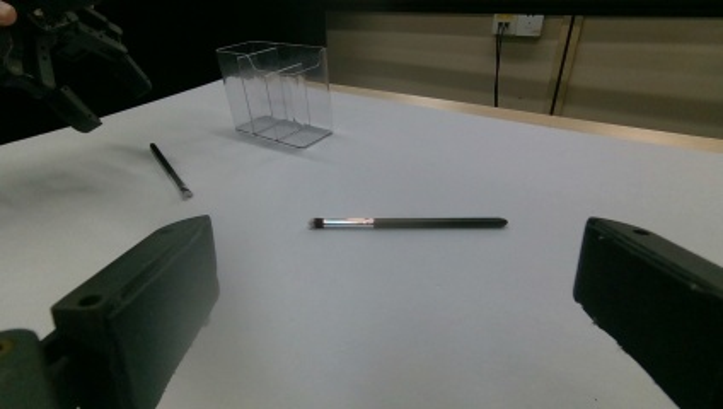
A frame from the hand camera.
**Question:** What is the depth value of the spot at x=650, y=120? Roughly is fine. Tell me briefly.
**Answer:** Looks like 129 centimeters.

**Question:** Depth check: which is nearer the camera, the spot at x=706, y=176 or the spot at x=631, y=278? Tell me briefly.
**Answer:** Pretty sure it's the spot at x=631, y=278.

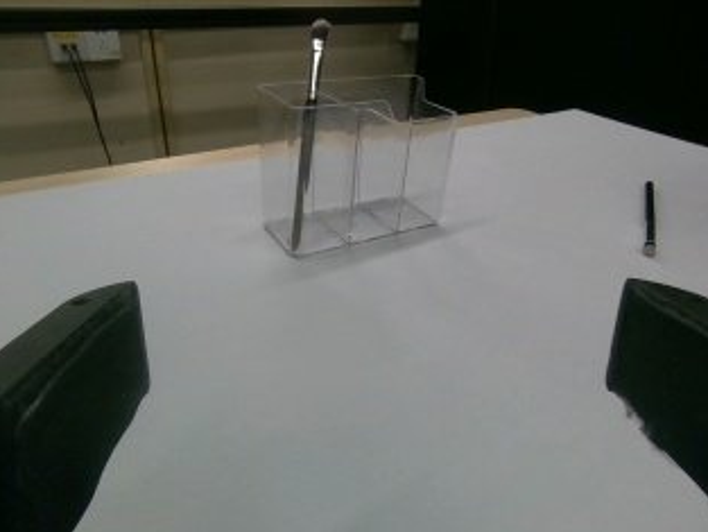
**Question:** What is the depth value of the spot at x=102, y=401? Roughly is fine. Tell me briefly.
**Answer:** Looks like 7 centimeters.

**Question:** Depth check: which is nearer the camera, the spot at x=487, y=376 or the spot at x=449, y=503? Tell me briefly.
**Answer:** Pretty sure it's the spot at x=449, y=503.

